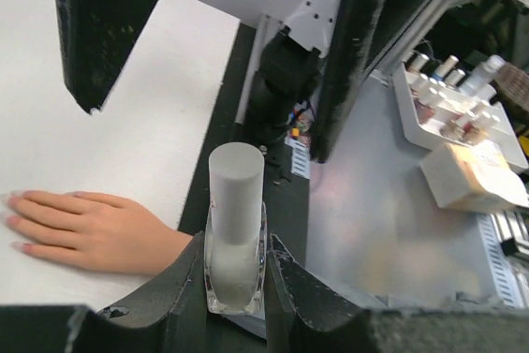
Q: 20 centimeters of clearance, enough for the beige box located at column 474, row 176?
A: Yes
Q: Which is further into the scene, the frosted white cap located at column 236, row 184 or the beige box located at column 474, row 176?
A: The beige box
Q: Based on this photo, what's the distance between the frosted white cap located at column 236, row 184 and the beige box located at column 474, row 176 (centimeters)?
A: About 60.0 centimeters
